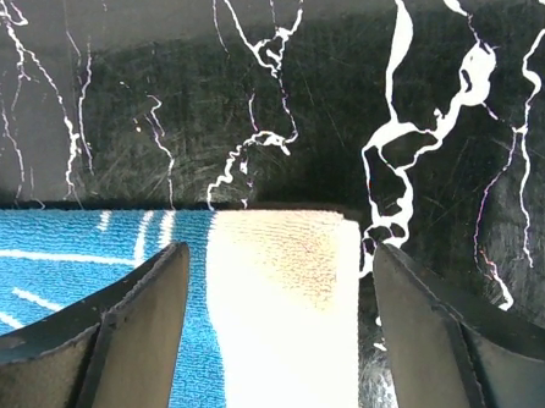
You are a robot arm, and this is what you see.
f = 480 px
lateral correction for the towel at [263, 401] (millimeters): 7 left
